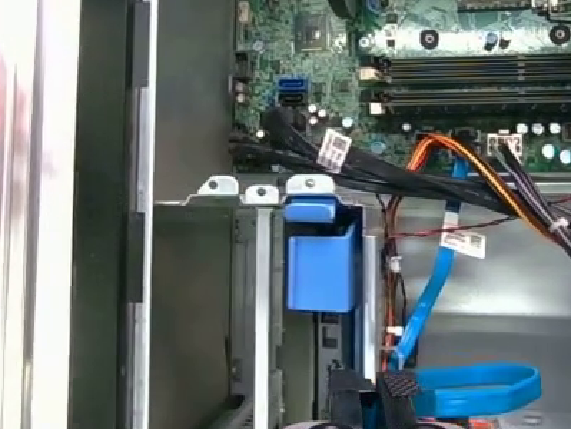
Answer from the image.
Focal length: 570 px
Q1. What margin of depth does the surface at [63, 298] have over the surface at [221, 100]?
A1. I'd say 0.083 m.

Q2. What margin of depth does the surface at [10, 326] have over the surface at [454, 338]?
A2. I'd say 0.073 m.

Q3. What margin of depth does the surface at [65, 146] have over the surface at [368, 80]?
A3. I'd say 0.084 m.

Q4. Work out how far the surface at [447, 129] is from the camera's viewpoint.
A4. Roughly 0.321 m.

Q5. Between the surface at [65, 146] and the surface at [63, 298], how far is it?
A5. Close to 0.105 m.

